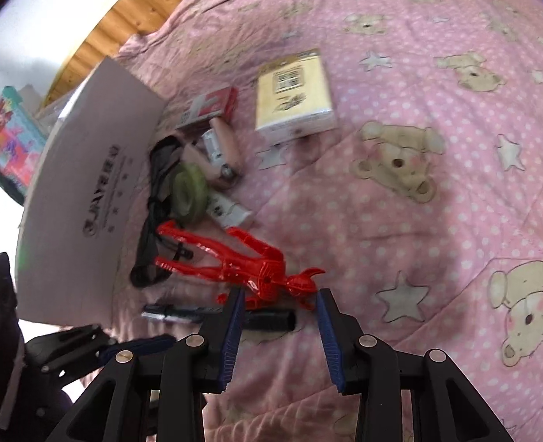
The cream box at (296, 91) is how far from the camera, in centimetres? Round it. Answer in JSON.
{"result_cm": 15}
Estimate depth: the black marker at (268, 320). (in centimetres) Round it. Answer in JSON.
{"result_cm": 13}
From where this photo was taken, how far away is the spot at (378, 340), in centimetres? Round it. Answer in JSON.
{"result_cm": 7}
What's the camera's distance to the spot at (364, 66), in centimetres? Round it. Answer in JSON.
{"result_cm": 16}
